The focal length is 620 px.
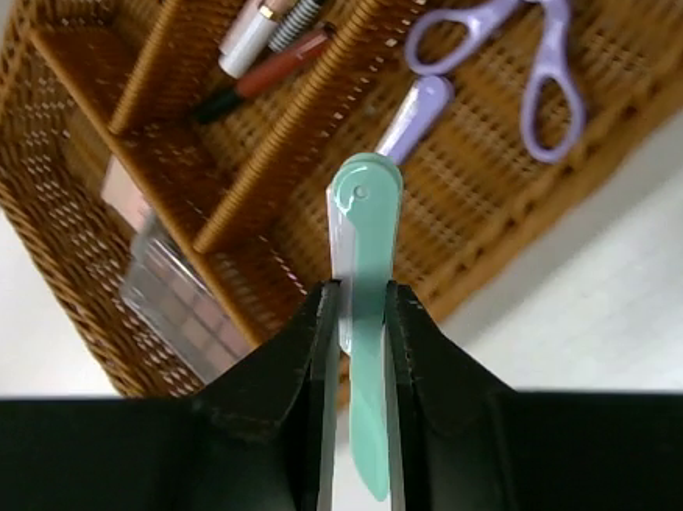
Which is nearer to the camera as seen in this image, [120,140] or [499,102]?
[499,102]

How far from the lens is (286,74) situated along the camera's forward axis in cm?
30.8

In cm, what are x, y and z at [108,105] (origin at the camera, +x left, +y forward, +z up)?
(13.1, 34.3, 8.5)

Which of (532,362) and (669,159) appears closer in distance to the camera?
(669,159)

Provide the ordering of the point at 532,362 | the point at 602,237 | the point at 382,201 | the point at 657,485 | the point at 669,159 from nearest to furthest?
the point at 657,485 < the point at 382,201 < the point at 669,159 < the point at 602,237 < the point at 532,362

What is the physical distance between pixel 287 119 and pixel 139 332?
0.702 ft

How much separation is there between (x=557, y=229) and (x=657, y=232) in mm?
39

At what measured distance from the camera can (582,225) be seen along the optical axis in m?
0.252

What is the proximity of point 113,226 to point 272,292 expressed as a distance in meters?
0.169

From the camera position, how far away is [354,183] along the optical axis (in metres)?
0.129

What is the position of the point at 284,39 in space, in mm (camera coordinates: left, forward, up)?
(28, 300, 108)

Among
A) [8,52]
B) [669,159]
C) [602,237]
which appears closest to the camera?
[669,159]

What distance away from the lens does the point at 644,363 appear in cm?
25.2

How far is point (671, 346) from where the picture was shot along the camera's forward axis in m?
0.244

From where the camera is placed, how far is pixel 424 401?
0.079m

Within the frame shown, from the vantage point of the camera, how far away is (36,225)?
413 millimetres

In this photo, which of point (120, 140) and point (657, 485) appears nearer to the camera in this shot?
point (657, 485)

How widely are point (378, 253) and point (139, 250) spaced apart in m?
0.266

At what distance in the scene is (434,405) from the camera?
0.252 feet

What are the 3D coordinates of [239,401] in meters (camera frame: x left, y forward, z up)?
(0.013, 0.081, -0.019)

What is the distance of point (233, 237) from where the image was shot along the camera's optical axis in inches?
12.58

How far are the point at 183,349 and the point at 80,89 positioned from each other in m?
0.161

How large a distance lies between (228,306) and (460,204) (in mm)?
123
